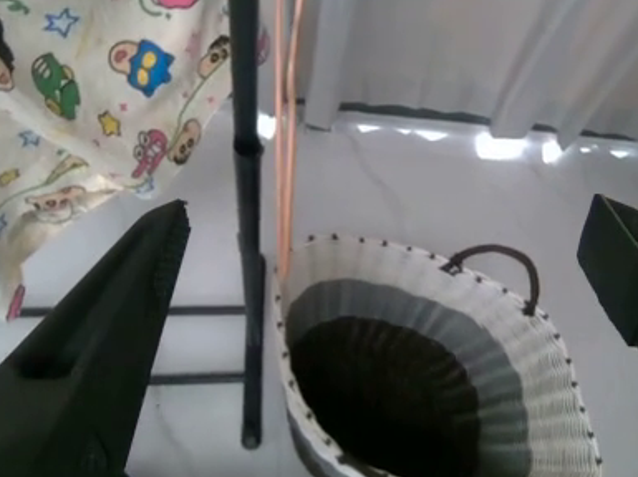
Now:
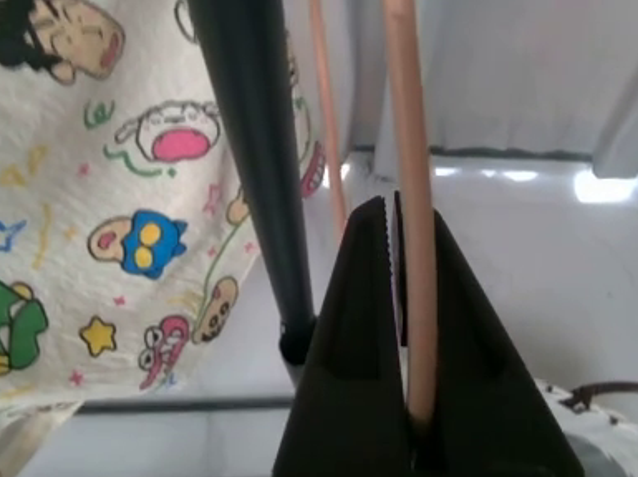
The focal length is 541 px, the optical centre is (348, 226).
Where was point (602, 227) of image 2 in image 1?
[496, 178]
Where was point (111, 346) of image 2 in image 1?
[117, 133]
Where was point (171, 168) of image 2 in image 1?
[168, 12]
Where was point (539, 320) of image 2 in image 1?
[440, 250]
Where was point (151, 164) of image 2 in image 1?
[155, 7]
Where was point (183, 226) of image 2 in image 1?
[171, 58]
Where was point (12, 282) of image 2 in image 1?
[63, 63]
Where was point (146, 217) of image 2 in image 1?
[147, 46]
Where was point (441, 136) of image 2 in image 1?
[365, 94]
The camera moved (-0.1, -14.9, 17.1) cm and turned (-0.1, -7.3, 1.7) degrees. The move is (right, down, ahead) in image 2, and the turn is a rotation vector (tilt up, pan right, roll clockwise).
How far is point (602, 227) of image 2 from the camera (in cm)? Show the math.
In image 1: (496, 178)
Lens distortion: small
Without the rotation = (496, 178) rotated by (0.1, 7.3, -1.7) degrees = (572, 169)
Disparity in y = 169 - 227 = -58 px
Pixels from centre = 169 - 226 = -57 px
Depth = (focal length × move down - pixels from centre × move ahead) / disparity = (541 × (-14.9) - (-57) × 17.1) / (-58) = (-8060.9 - (-974.7)) / (-58) = -7086.2 / (-58) = 122.2 cm
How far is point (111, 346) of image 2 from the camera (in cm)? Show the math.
In image 1: (117, 133)
Lens distortion: small
Without the rotation = (117, 133) rotated by (0.1, 7.3, -1.7) degrees = (192, 142)
Disparity in y = 142 - 346 = -204 px
Pixels from centre = 142 - 226 = -84 px
Depth = (focal length × move down - pixels from centre × move ahead) / disparity = (541 × (-14.9) - (-84) × 17.1) / (-204) = (-8060.9 - (-1436.4)) / (-204) = -6624.5 / (-204) = 32.5 cm
